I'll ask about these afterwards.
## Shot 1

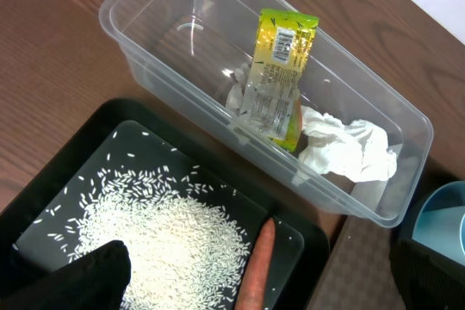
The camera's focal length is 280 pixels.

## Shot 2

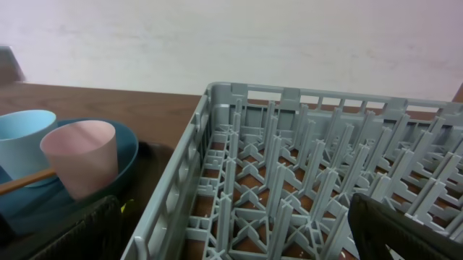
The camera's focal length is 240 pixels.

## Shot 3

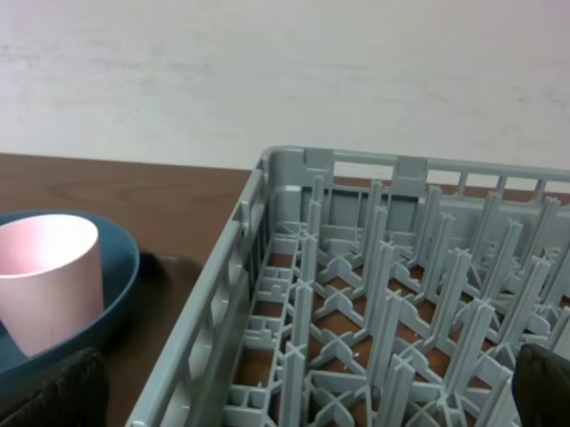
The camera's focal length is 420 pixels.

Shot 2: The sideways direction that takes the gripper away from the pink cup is right.
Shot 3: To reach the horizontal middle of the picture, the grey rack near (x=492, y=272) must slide left.
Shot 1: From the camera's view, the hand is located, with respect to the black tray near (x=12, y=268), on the right.
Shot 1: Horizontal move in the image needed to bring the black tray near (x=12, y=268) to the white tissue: right.
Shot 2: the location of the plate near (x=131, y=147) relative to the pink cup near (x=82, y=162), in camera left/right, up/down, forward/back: 1.4 centimeters to the right, 0.9 centimeters up and 9.0 centimeters forward
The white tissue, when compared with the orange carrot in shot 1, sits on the right.
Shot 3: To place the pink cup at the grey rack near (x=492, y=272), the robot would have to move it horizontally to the right in the image.
